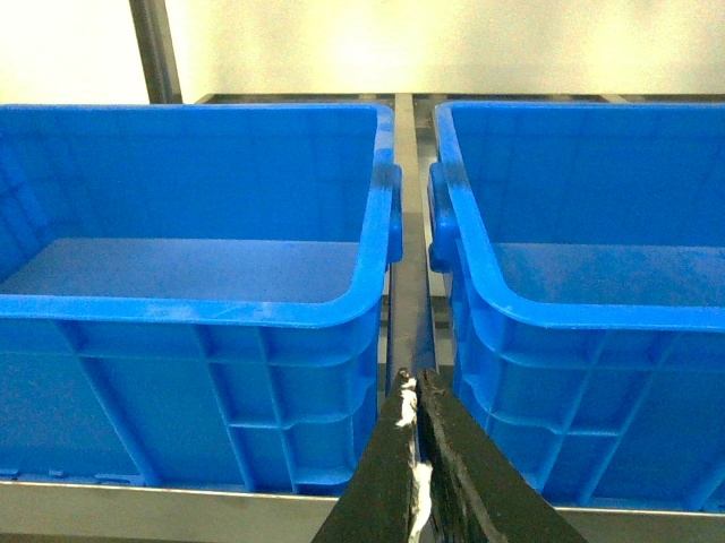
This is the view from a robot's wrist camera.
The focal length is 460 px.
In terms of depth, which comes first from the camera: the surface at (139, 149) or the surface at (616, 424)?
Should be the surface at (616, 424).

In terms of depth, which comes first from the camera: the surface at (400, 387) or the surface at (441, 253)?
Should be the surface at (400, 387).

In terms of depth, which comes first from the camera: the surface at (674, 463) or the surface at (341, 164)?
Should be the surface at (674, 463).

